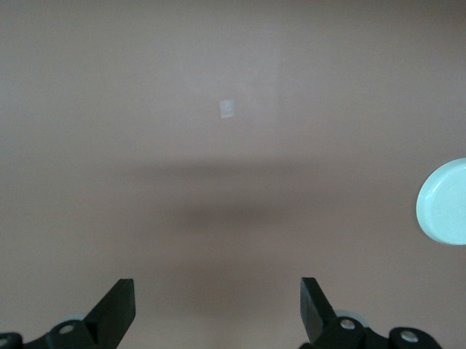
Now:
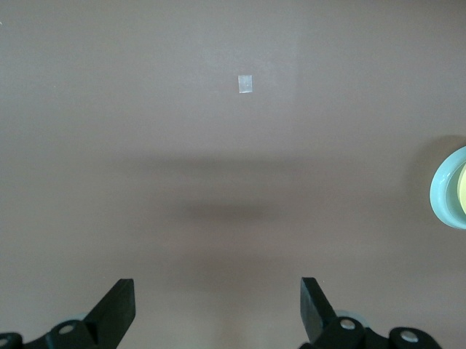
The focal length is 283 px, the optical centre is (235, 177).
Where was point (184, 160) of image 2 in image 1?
[170, 184]
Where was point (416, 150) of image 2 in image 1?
[400, 167]
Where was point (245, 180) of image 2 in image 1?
[231, 202]
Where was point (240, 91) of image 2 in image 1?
[222, 115]
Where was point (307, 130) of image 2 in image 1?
[291, 151]
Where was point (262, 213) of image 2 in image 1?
[250, 234]
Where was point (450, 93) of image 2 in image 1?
[429, 110]
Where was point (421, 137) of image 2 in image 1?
[404, 153]
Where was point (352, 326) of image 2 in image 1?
on the gripper
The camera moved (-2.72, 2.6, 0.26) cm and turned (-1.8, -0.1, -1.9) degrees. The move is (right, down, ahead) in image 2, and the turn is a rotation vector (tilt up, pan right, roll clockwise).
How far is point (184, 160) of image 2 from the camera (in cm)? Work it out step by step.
Same point in image 1: (170, 184)
Lens distortion: small
With the camera's turn undone = (170, 184) rotated by (1.8, 0.1, 1.9) degrees = (170, 173)
Shift in x = 170 - 184 = -14 px
Pixels from centre = 170 - 235 = -65 px
Depth = (focal length * move right - pixels from centre * move ahead) / shift = (283 * (-2.72) - (-65) * 0.26) / (-14) = (-769.76 - (-16.9)) / (-14) = -752.86 / (-14) = 53.8 cm
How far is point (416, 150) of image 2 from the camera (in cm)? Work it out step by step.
Same point in image 1: (400, 167)
Lens distortion: small
With the camera's turn undone = (400, 167) rotated by (1.8, 0.1, 1.9) degrees = (401, 164)
Shift in x = 401 - 416 = -15 px
Pixels from centre = 401 - 235 = 166 px
Depth = (focal length * move right - pixels from centre * move ahead) / shift = (283 * (-2.72) - 166 * 0.26) / (-15) = (-769.76 - 43.16) / (-15) = -812.92 / (-15) = 54.2 cm
